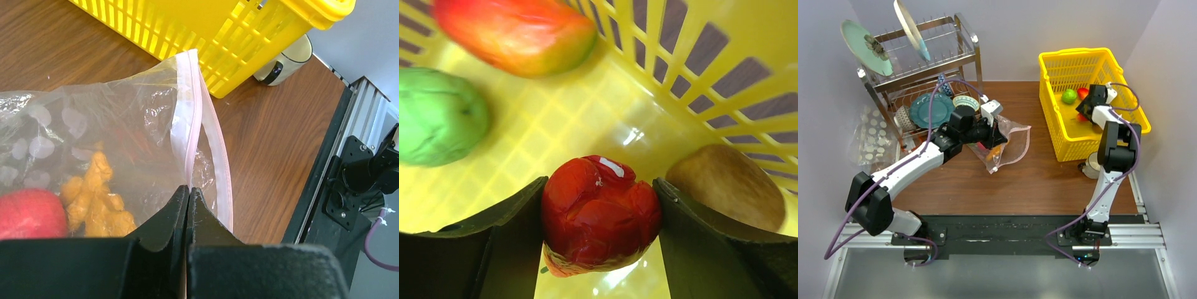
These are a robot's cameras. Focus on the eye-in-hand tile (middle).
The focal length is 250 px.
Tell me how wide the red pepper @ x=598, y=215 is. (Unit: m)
approximately 0.054 m
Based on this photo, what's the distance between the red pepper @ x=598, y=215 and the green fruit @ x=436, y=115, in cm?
approximately 11.8 cm
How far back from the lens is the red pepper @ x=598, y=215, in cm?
approximately 9.9 cm
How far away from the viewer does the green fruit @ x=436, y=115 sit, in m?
approximately 0.144 m
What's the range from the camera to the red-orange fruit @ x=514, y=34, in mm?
approximately 138 mm
